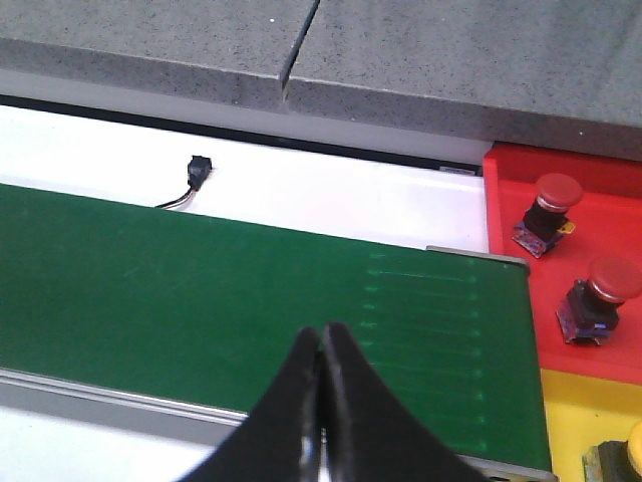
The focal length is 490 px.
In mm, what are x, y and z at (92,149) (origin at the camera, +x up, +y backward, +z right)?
(89, -551, -249)

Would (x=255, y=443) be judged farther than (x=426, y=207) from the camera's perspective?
No

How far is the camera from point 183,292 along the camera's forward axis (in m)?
0.348

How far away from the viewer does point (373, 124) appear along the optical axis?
0.506 metres

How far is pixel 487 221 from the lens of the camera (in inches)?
18.02

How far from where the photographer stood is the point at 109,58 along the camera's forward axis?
506 mm

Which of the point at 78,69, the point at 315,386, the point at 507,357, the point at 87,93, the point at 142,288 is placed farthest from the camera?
the point at 87,93

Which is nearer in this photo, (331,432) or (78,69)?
(331,432)

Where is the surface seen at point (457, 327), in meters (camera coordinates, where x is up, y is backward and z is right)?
(-0.067, -0.339, 0.096)

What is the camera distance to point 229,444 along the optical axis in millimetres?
69

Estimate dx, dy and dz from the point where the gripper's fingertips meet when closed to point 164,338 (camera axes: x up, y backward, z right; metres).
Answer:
(-0.040, -0.209, -0.104)

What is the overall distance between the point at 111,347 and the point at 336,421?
281 millimetres

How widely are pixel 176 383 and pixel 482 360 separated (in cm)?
19.5

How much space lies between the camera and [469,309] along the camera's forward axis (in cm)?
34.8

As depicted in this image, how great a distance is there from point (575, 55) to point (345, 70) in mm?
250

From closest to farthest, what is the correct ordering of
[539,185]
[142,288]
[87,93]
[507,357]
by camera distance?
[507,357]
[142,288]
[539,185]
[87,93]

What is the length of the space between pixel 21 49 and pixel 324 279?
16.39 inches

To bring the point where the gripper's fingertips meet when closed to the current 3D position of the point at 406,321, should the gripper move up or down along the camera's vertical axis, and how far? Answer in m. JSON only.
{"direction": "down", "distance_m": 0.032}

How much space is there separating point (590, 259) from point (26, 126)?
618 mm

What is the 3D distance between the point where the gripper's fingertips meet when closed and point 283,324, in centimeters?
22.3

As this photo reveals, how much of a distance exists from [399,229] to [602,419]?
8.87 inches

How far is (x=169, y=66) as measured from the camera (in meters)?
0.499

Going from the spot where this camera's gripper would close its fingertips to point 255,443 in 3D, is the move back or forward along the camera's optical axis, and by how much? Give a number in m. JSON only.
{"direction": "back", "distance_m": 0.048}

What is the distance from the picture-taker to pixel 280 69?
19.39 inches

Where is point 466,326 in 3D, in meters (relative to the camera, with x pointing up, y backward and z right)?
(-0.067, -0.340, 0.102)

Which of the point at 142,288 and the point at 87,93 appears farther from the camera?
the point at 87,93

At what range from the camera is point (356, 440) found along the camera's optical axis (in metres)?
0.069
